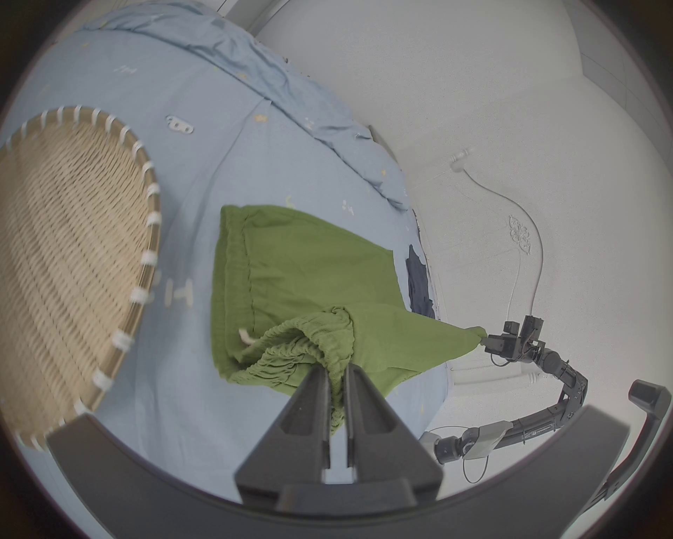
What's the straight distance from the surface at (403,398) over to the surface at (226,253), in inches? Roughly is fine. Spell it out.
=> twenty inches
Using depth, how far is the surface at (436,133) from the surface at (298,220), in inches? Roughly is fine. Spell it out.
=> sixty-six inches
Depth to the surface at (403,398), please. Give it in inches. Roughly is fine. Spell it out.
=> sixteen inches
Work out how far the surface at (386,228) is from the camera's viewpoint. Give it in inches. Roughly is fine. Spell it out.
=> twenty-six inches
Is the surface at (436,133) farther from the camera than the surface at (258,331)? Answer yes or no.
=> yes
